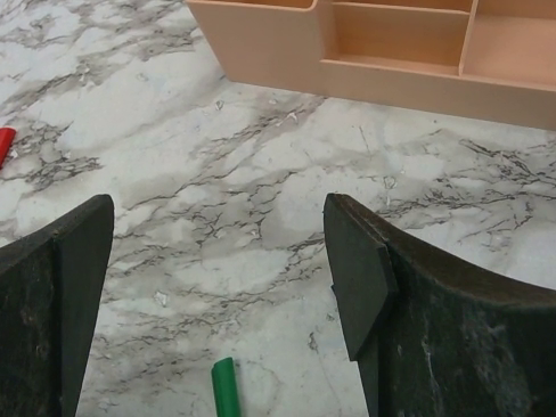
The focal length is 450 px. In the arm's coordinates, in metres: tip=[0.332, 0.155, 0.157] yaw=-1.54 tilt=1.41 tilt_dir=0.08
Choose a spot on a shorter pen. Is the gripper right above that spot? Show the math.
Shorter pen: at (2, 139)
Where the gripper would land: (298, 291)
Error right in the image: about -0.238 m
Error up in the image: about 0.138 m
Image right, in the arm's axes = (cos(yaw), sin(yaw)) = (cos(-1.54), sin(-1.54)) = (0.031, -1.000)
Image up, in the arm's axes = (-sin(yaw), cos(yaw)) = (1.000, 0.031)
Move = error right * image right + error up * image up = -0.238 * (0.031, -1.000) + 0.138 * (1.000, 0.031) = (0.131, 0.242) m
New position = tip + move = (0.332, 0.155) + (0.131, 0.242) = (0.463, 0.397) m
Length of the move = sqrt(0.131^2 + 0.242^2) = 0.275 m
Lined up (within 0.02 m)? 0.275 >= 0.02, so no
